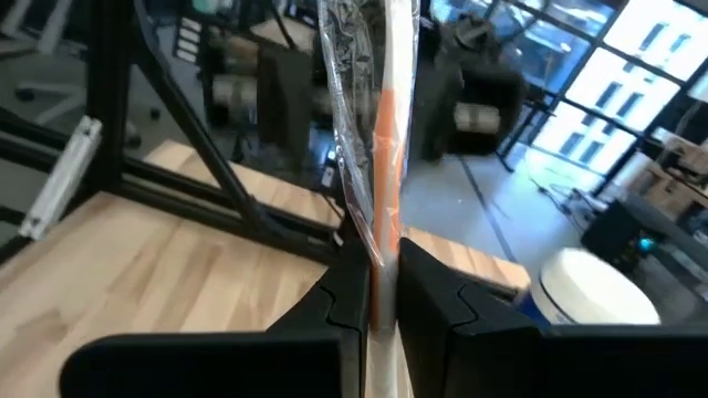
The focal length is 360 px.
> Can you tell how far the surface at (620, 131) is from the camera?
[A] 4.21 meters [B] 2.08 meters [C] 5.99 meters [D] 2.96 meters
[A]
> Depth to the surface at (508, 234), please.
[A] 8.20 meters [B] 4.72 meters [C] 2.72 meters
[C]
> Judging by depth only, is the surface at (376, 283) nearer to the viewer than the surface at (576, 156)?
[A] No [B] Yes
[B]
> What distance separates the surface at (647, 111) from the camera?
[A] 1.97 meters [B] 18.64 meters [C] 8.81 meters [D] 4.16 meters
[D]
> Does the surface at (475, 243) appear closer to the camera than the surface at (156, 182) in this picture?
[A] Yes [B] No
[B]
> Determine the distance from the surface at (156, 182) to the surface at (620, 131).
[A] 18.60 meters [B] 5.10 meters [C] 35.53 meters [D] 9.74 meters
[B]
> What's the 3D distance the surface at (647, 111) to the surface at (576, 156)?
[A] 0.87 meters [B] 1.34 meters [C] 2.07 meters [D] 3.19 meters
[A]
